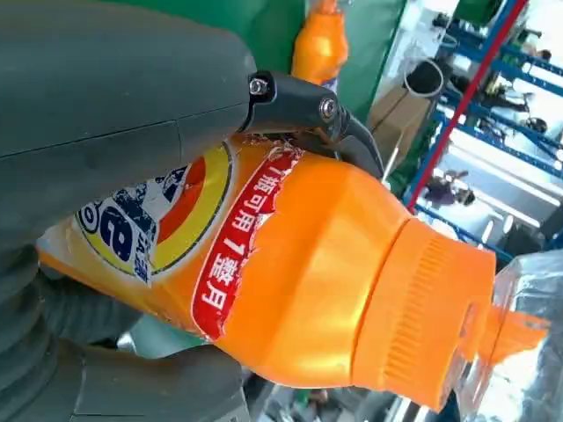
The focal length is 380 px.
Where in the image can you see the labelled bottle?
[314,265]

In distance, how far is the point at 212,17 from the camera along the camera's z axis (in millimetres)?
392

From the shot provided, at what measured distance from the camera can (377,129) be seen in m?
0.976

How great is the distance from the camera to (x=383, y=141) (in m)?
0.982

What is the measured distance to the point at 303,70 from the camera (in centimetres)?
51.0
